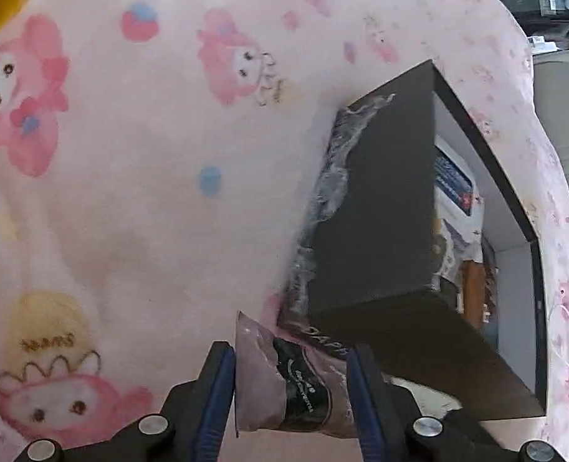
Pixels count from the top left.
Input: Estimate the depth separation of point (327,192) relative to point (83,47).
Output: ~9.8 centimeters
Input: Estimate the depth separation of point (162,87) relative to point (137,400).
Output: ~4.2 centimeters
Input: Estimate the depth separation of point (427,144) relative to point (387,300).
Output: ~3.8 centimeters
Input: How far back from the lens is point (94,403)?
Output: ~13.9 centimeters
